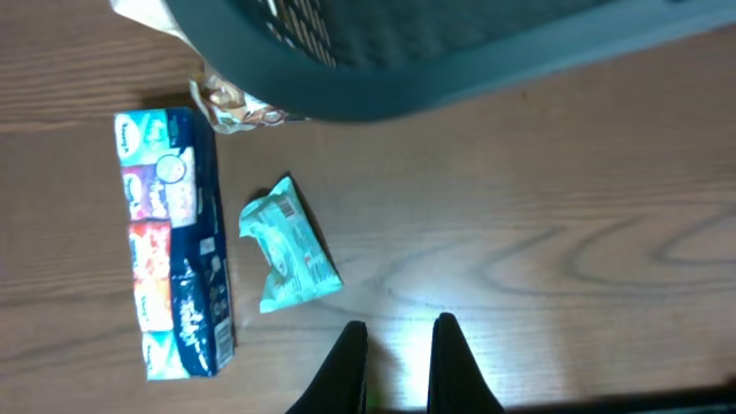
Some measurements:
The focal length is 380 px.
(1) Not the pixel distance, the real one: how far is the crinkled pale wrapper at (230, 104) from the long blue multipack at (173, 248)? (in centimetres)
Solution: About 14.8 cm, straight-line.
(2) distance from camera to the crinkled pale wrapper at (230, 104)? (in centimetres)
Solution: Roughly 36.1 cm from the viewpoint.
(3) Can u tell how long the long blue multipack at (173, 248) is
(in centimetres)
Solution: My estimate is 25.8 cm.
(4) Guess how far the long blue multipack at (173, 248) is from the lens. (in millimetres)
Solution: Roughly 349 mm from the viewpoint.
